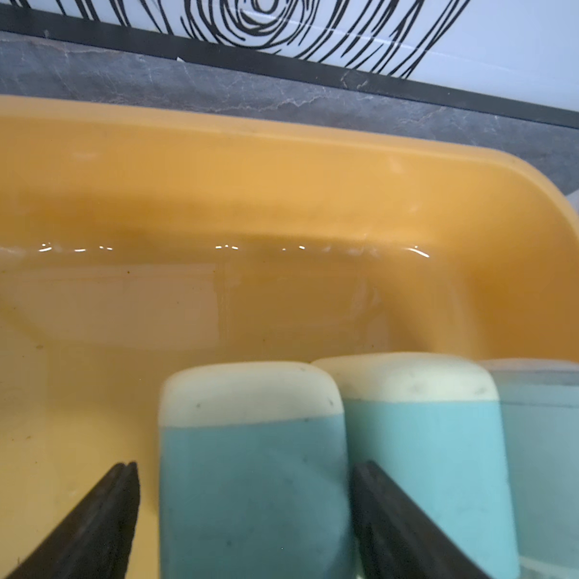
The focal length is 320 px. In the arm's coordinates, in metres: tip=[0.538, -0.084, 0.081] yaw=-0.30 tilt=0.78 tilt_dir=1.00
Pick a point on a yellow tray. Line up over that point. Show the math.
Yellow tray: pixel (32, 252)
Going straight down, the gripper lands at: (243, 474)
Gap right in the picture ≈ -0.088 m
Gap up in the picture ≈ 0.083 m
Picture right, in the arm's axes = (cos(yaw), sin(yaw)) = (cos(-0.30), sin(-0.30)) = (0.955, -0.296)
Picture up, in the arm's axes = (-sin(yaw), cos(yaw)) = (0.296, 0.955)
Move = gap right × picture right + gap up × picture up = -0.088 × (0.955, -0.296) + 0.083 × (0.296, 0.955) = (-0.059, 0.105) m
Goal = tip + move = (0.538, -0.084) + (-0.059, 0.105) = (0.479, 0.021) m
Distance to move = √((-0.059)² + 0.105²) = 0.120 m
Lined up to begin with (within 0.02 m)? 0.120 ≥ 0.02, so no
